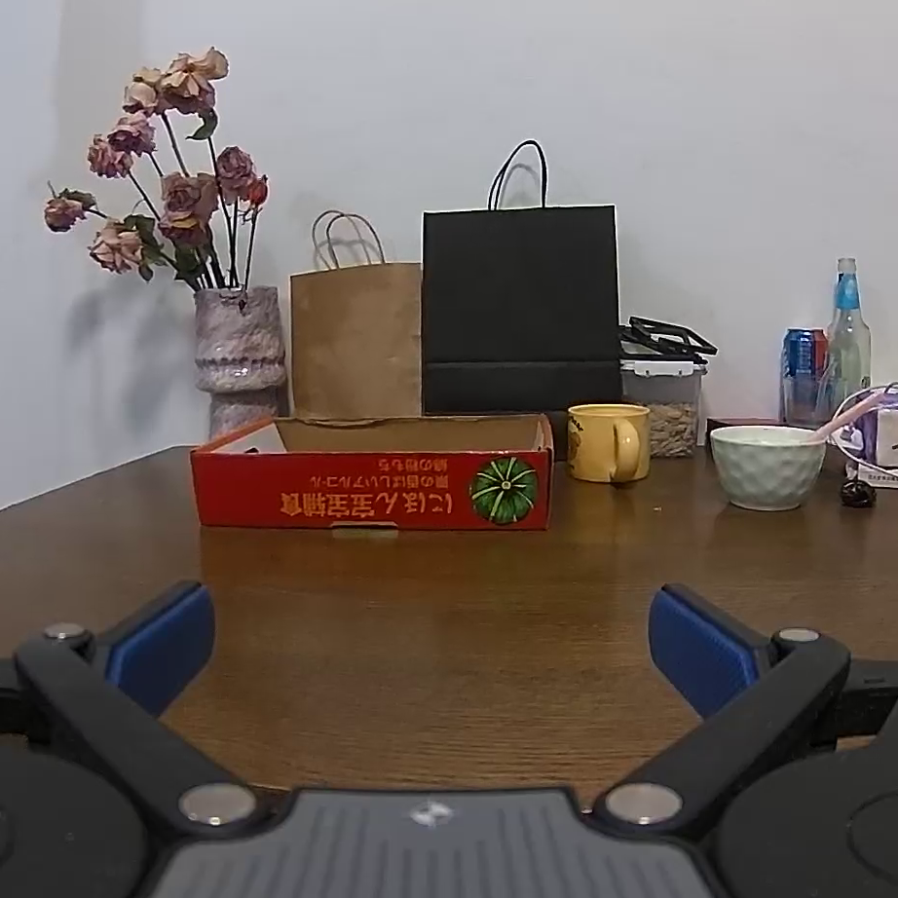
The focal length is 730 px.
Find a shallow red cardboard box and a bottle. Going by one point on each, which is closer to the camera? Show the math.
Shallow red cardboard box: at (419, 471), depth ≈ 62.3 cm
Bottle: at (846, 335), depth ≈ 88.9 cm
Depths: 62.3 < 88.9
Closer: shallow red cardboard box
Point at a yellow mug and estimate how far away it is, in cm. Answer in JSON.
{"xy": [608, 436], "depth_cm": 77.7}
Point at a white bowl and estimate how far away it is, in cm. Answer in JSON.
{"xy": [770, 467], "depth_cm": 61.6}
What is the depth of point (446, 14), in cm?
97.7
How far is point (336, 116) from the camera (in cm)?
103.2
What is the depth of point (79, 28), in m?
1.102
